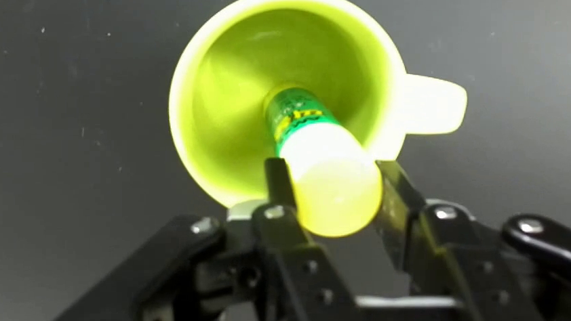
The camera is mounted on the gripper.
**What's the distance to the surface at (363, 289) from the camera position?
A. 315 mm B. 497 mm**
A

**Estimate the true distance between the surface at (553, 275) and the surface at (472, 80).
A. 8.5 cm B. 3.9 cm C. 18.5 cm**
C

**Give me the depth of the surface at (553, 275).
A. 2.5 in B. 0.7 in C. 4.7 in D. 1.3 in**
C

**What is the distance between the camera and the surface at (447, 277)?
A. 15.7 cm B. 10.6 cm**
B

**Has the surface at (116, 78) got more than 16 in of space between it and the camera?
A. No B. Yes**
A

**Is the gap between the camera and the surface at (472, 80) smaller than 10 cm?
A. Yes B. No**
B

